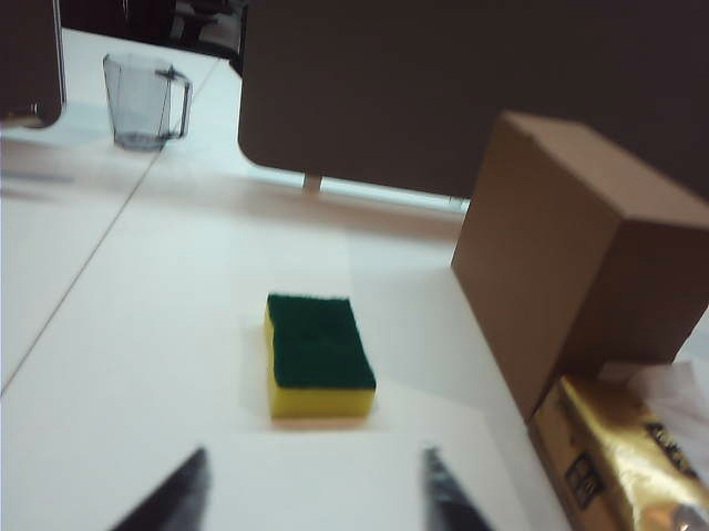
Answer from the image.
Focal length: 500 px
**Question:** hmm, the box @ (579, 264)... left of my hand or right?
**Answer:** right

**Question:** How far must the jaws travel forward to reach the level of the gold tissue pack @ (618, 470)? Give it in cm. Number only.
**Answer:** 13.4

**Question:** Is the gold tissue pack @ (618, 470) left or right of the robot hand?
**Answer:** right

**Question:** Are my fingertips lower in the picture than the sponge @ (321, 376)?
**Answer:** yes

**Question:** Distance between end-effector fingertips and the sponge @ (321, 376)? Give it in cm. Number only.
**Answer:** 24.8

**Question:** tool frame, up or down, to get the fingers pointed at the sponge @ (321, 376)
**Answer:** down

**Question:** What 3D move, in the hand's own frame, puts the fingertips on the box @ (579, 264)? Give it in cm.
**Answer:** right by 15.1, down by 8.2, forward by 23.1

